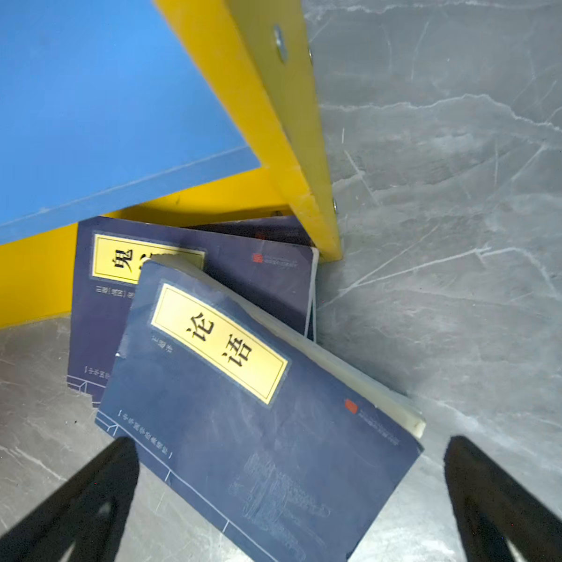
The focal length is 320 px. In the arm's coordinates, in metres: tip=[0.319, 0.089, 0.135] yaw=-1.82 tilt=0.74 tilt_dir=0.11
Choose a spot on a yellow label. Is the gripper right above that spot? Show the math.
Yellow label: at (185, 317)
Going straight down, the gripper lands at: (332, 404)
Offset right in the picture ~ -0.093 m
Offset up in the picture ~ 0.046 m
Picture right, in the arm's axes = (cos(yaw), sin(yaw)) = (cos(-1.82), sin(-1.82)) = (-0.247, -0.969)
Picture up, in the arm's axes = (-sin(yaw), cos(yaw)) = (0.969, -0.247)
Move = offset right * picture right + offset up * picture up = -0.093 * (-0.247, -0.969) + 0.046 * (0.969, -0.247) = (0.068, 0.079) m
Target = tip + move = (0.319, 0.089) + (0.068, 0.079) = (0.387, 0.168) m
Length of the move = sqrt(0.068**2 + 0.079**2) = 0.104 m
Lined up (within 0.02 m)? 0.104 >= 0.02, so no
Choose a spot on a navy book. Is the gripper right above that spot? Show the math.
Navy book: at (276, 438)
Going straight down, the gripper lands at: (332, 404)
Offset right in the picture ~ -0.036 m
Offset up in the picture ~ -0.021 m
Picture right, in the arm's axes = (cos(yaw), sin(yaw)) = (cos(-1.82), sin(-1.82)) = (-0.247, -0.969)
Picture up, in the arm's axes = (-sin(yaw), cos(yaw)) = (0.969, -0.247)
Move = offset right * picture right + offset up * picture up = -0.036 * (-0.247, -0.969) + (-0.021) * (0.969, -0.247) = (-0.011, 0.040) m
Target = tip + move = (0.319, 0.089) + (-0.011, 0.040) = (0.308, 0.129) m
Length of the move = sqrt((-0.011)**2 + 0.040**2) = 0.041 m
Lined up (within 0.02 m)? 0.041 >= 0.02, so no
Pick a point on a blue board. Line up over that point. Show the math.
Blue board: at (79, 122)
Going straight down, the gripper lands at: (332, 404)
Offset right in the picture ~ -0.075 m
Offset up in the picture ~ 0.107 m
Picture right, in the arm's axes = (cos(yaw), sin(yaw)) = (cos(-1.82), sin(-1.82)) = (-0.247, -0.969)
Picture up, in the arm's axes = (-sin(yaw), cos(yaw)) = (0.969, -0.247)
Move = offset right * picture right + offset up * picture up = -0.075 * (-0.247, -0.969) + 0.107 * (0.969, -0.247) = (0.122, 0.046) m
Target = tip + move = (0.319, 0.089) + (0.122, 0.046) = (0.441, 0.135) m
Length of the move = sqrt(0.122**2 + 0.046**2) = 0.130 m
Lined up before the move (within 0.02 m)? 0.130 >= 0.02, so no
